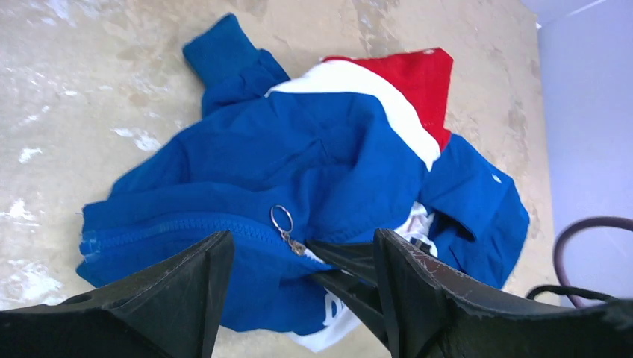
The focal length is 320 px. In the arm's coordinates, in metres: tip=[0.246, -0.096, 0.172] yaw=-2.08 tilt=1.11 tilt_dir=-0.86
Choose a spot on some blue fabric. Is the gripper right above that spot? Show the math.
Blue fabric: pixel (306, 152)
Where the gripper would land: (247, 235)
Gap right in the picture ≈ 0.051 m
Gap up in the picture ≈ 0.065 m
Picture right, in the arm's axes = (cos(yaw), sin(yaw)) = (cos(-2.08), sin(-2.08)) = (-0.487, -0.873)
Picture up, in the arm's axes = (-sin(yaw), cos(yaw)) = (0.873, -0.487)
Move = gap right * picture right + gap up * picture up = 0.051 * (-0.487, -0.873) + 0.065 * (0.873, -0.487) = (0.032, -0.076) m
Target = tip + move = (0.246, -0.096) + (0.032, -0.076) = (0.278, -0.172) m
Length of the move = sqrt(0.032^2 + (-0.076)^2) = 0.082 m
Lined up (within 0.02 m)? 0.082 >= 0.02, so no
